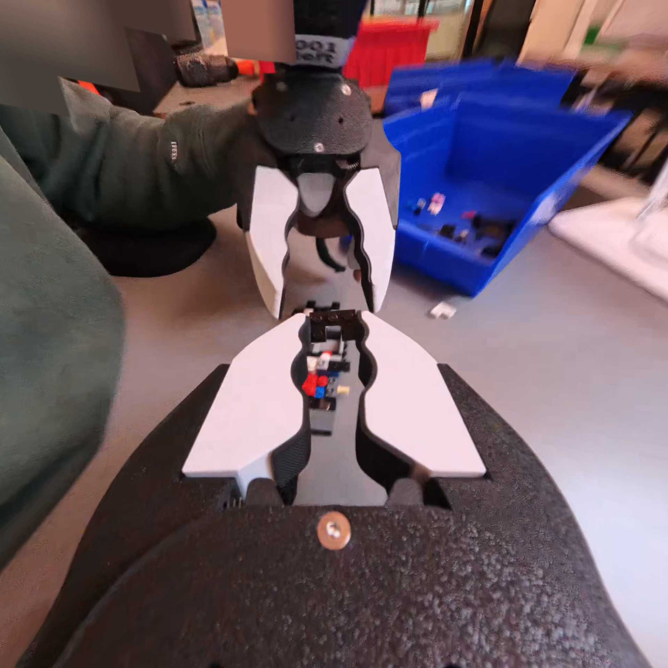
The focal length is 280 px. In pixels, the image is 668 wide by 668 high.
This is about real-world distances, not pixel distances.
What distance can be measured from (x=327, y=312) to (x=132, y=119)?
325mm

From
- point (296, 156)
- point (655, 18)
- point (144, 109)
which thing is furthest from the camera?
point (144, 109)

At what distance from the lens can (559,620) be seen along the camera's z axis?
1.58 inches

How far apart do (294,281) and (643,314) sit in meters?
0.34

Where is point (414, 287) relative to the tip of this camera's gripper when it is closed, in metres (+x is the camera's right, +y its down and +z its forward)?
(0.085, -0.041, 0.151)

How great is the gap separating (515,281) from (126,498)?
0.35 m

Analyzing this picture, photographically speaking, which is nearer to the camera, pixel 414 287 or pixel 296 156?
pixel 296 156

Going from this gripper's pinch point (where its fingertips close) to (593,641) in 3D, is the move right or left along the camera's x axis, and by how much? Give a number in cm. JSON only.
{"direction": "right", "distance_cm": 3.6}

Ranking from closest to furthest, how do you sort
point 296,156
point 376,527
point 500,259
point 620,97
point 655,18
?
point 376,527, point 296,156, point 500,259, point 655,18, point 620,97

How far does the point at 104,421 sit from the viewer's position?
20.5cm

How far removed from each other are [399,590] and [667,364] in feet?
1.04

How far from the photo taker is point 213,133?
0.25 meters

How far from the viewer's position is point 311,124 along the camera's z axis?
17.1 cm

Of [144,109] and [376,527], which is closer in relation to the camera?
[376,527]

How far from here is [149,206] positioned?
1.001 feet

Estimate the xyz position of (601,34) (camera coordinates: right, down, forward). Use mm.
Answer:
(293, -327, 306)

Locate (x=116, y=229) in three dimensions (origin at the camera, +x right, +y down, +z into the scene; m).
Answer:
(-0.263, -0.126, 0.339)

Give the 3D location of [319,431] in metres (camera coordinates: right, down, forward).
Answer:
(-0.010, 0.066, 0.192)

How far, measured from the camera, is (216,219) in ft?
1.32

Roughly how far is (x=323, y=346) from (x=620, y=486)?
21.3 centimetres

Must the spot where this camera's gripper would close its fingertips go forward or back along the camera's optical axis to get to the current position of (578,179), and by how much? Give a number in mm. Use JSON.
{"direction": "forward", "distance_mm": 155}

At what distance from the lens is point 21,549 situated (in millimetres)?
155

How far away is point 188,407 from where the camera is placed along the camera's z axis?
7.9cm

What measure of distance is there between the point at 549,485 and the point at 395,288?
0.815ft

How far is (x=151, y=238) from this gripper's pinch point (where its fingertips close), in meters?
0.31

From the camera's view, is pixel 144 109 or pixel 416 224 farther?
pixel 144 109

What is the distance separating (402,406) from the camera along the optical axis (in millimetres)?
79
